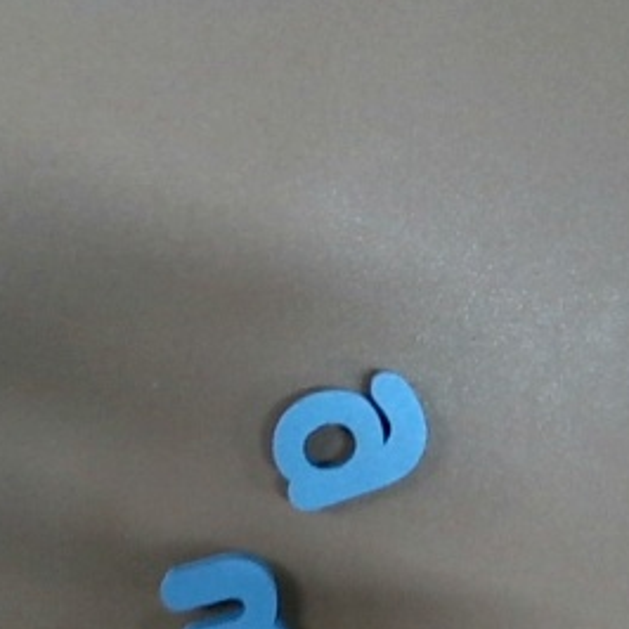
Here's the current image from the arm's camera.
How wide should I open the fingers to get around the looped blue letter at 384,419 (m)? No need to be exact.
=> 0.02m
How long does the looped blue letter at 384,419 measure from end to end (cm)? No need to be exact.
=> 3cm
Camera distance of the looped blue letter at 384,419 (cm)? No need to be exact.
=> 20cm
